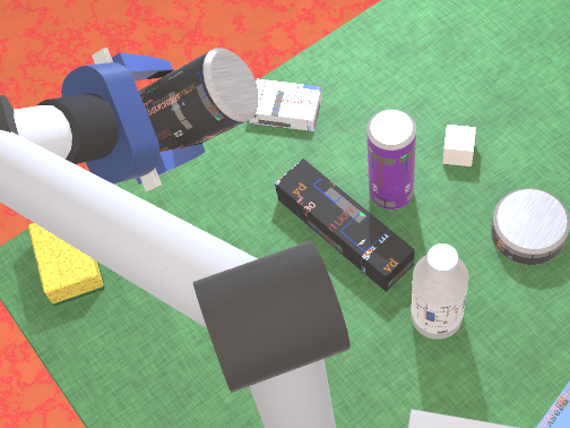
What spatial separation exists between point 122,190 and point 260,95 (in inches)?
26.14

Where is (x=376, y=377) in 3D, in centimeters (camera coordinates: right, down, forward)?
(9.8, 17.5, 103.9)

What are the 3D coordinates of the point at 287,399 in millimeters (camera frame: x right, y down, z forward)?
(2, 98, 516)

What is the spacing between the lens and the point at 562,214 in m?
1.076

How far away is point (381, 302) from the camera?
1.082 m

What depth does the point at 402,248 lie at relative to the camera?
1.069 m

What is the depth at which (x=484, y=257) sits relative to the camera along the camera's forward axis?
1.097 metres

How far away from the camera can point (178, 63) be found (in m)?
2.192

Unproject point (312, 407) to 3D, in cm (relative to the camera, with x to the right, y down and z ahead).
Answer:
(1.5, 10.7, 54.0)

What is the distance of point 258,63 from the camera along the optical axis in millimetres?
2171

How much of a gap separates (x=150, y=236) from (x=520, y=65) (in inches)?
32.56

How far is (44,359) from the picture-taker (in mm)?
1087

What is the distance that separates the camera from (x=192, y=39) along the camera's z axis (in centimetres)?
222.4

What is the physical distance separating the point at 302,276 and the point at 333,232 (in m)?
0.634

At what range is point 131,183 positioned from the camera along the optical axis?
1192mm
